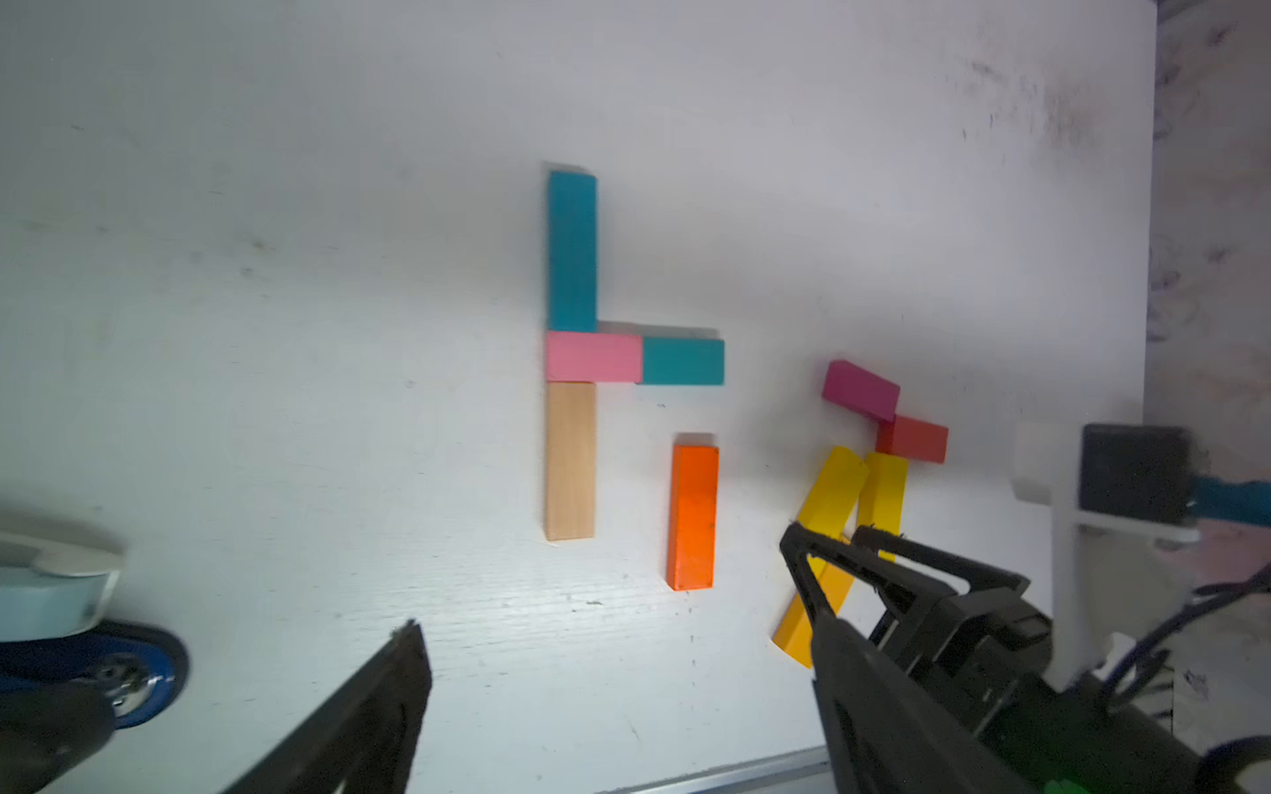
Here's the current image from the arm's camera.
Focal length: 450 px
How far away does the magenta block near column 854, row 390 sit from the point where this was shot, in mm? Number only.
337
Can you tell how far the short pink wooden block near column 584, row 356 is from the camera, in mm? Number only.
271
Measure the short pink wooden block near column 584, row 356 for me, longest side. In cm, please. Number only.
6.0
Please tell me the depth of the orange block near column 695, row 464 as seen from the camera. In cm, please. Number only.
29.6
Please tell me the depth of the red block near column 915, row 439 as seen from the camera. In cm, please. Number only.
35.6
